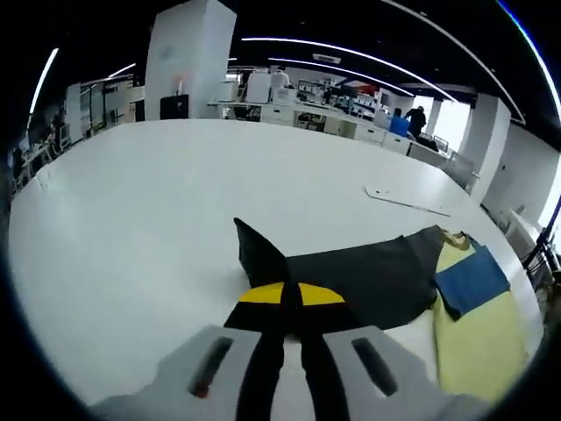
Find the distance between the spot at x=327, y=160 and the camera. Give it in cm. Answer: approx. 54.1 centimetres
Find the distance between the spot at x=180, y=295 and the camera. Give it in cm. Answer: approx. 15.3 centimetres
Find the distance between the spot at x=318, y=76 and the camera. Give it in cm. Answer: approx. 558.3 centimetres
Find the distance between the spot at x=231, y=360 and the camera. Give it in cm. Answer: approx. 4.4 centimetres
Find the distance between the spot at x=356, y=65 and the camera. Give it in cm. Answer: approx. 467.3 centimetres
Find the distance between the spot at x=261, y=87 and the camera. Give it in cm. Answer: approx. 185.0 centimetres
